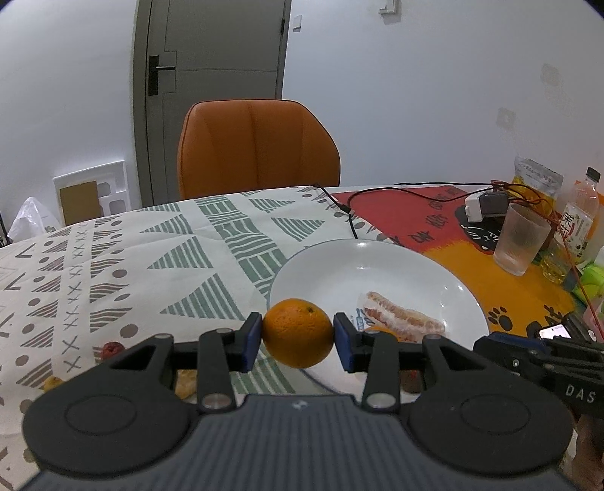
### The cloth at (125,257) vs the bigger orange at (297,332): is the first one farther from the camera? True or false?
true

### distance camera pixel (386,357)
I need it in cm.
8.2 cm

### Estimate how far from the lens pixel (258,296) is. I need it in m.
0.279 m

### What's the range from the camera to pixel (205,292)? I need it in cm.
27.2 cm

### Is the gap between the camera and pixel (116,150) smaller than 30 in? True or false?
false

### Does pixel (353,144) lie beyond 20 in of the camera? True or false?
true

